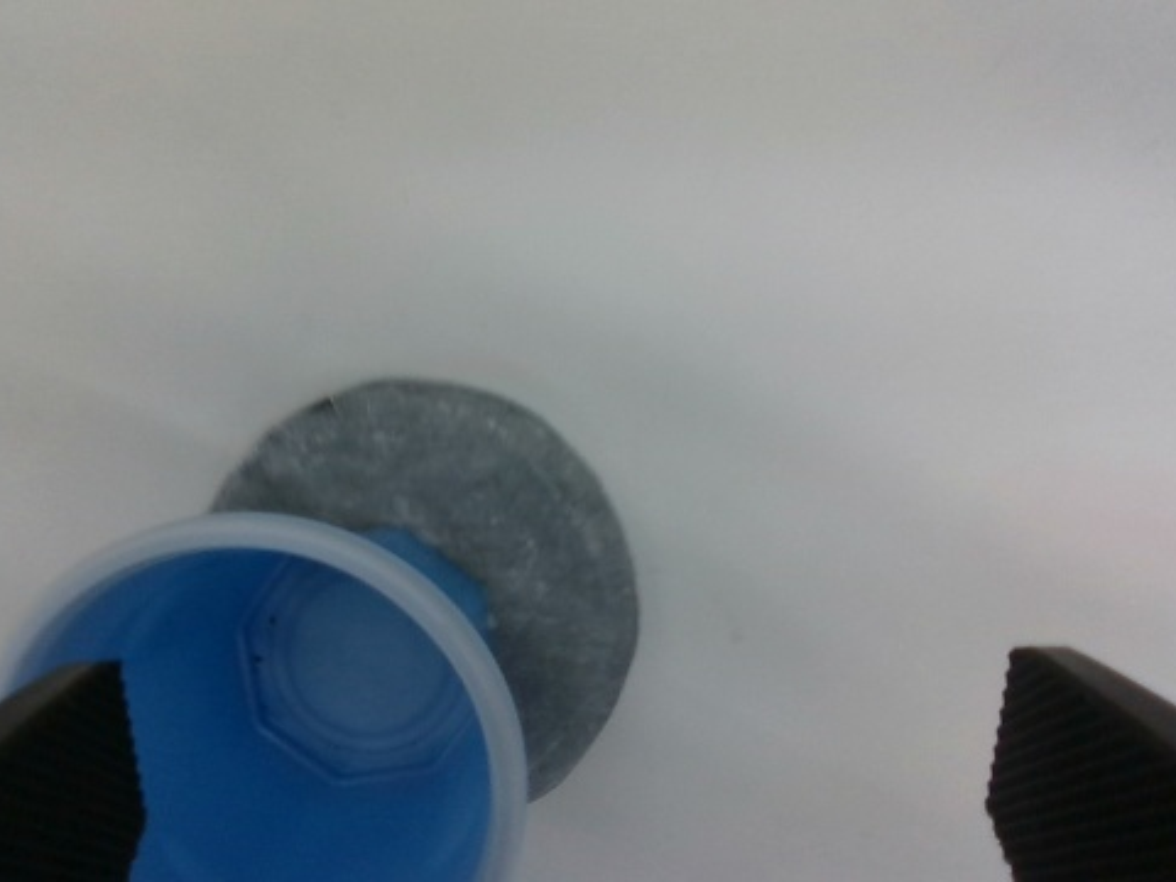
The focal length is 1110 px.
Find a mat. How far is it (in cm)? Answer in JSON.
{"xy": [503, 501], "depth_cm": 21.4}
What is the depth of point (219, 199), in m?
0.219
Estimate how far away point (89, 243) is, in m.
0.221
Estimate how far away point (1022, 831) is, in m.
0.115
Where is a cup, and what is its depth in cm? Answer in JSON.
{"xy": [282, 687], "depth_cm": 22.1}
